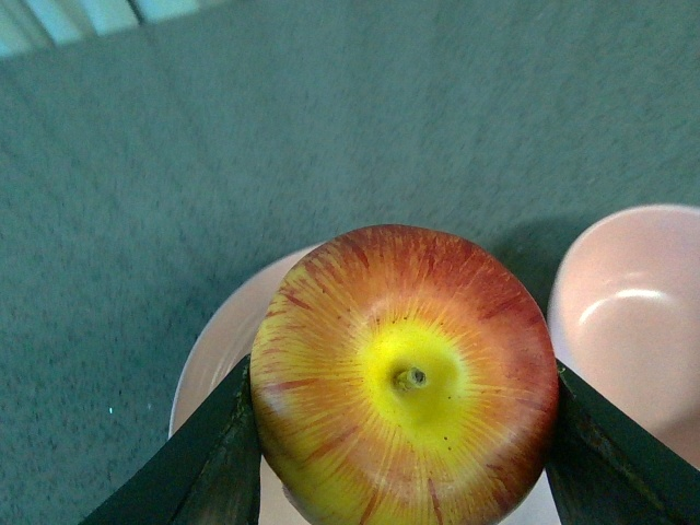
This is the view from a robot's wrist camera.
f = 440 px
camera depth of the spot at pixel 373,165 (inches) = 13
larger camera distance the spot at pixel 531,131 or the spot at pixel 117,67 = spot at pixel 117,67
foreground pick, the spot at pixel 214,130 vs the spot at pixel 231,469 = spot at pixel 231,469
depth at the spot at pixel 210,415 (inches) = 3
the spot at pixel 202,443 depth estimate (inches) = 3
